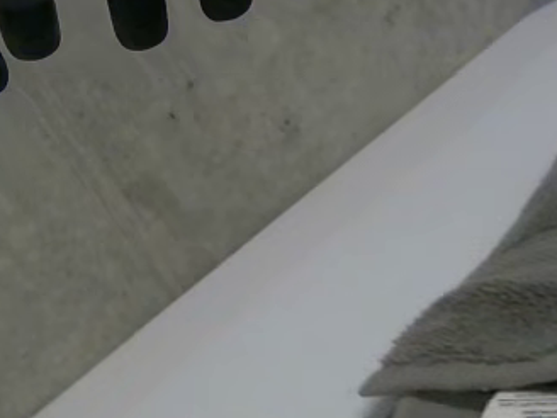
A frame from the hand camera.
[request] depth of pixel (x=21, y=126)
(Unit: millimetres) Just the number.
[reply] 605
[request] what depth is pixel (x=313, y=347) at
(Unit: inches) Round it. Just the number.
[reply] 17
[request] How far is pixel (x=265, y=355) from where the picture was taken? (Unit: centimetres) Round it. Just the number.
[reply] 45
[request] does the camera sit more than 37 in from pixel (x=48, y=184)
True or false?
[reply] False.
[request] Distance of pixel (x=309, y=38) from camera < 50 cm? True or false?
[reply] False.
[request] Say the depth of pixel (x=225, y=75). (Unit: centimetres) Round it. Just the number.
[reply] 72
